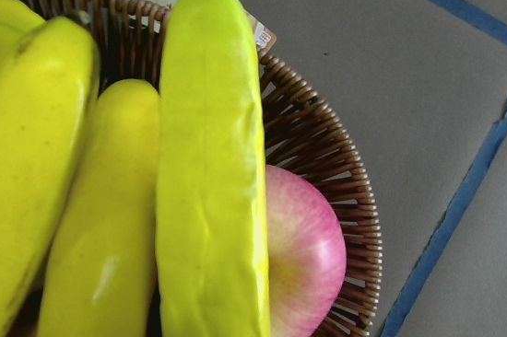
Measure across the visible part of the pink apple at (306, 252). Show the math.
Real span ≈ 6.3 cm
Opposite edges: (305, 179), (309, 335)
Span in pixels = sqrt((309 - 305)^2 + (335 - 179)^2) = 156 px
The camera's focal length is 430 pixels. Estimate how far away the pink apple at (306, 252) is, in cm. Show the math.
Depth = focal length * real span / span in pixels = 430 * 6.3 / 156 = 17.4 cm
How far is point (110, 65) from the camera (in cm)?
22.0
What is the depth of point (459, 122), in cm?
24.3
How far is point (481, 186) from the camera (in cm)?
24.5
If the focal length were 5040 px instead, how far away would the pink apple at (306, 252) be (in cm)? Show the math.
Depth = focal length * real span / span in pixels = 5040 * 6.3 / 156 = 203.5 cm
